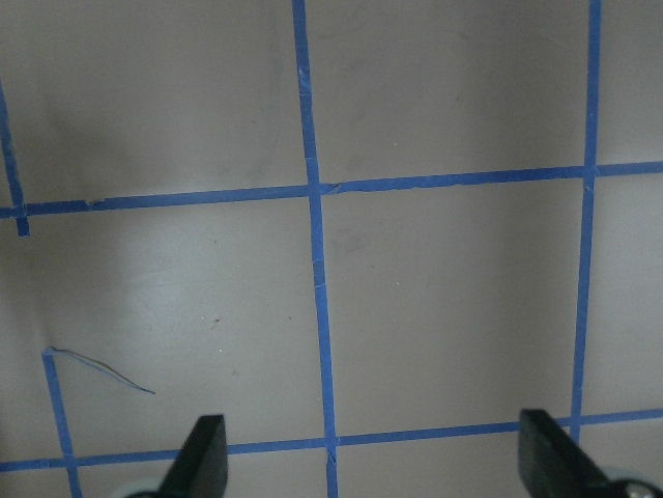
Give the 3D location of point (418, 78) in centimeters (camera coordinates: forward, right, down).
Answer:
(39.2, 6.6, -13.7)

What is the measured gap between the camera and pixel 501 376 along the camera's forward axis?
0.45 meters

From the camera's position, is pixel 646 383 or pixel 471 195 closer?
pixel 471 195

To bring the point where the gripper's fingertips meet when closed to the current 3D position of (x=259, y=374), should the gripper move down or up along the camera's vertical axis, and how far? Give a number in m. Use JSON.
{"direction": "down", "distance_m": 0.058}

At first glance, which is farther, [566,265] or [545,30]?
[566,265]

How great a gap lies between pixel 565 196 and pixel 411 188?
13.6cm

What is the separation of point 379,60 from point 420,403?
0.31 meters

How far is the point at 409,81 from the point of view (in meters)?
0.39

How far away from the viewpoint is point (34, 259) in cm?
40.7

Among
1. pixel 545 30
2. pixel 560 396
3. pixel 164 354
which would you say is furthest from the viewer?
pixel 560 396

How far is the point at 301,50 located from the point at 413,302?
0.23 metres

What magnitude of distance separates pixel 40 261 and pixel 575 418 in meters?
0.51

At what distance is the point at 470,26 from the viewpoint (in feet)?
1.26

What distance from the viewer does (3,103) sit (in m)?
0.38

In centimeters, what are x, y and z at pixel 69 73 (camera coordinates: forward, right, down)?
(37.7, -21.2, -13.6)

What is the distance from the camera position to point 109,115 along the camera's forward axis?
386mm

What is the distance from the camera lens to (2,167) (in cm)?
39.0

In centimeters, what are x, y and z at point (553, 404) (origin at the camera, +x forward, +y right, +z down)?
(46.2, 20.9, 15.3)

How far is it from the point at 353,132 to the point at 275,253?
0.12 metres

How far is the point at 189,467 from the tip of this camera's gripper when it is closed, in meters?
0.07

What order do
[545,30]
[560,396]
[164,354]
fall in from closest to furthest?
1. [545,30]
2. [164,354]
3. [560,396]

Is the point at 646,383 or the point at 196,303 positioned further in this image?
the point at 646,383

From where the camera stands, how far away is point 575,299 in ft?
1.44

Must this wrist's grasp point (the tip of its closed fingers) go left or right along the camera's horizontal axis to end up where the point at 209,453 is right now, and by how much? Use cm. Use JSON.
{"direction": "left", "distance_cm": 4.5}

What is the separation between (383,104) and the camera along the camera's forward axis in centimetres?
39.5

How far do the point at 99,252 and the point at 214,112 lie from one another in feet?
0.51

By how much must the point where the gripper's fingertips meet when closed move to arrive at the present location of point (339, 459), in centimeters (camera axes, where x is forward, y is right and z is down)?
(30.4, -0.9, 14.6)
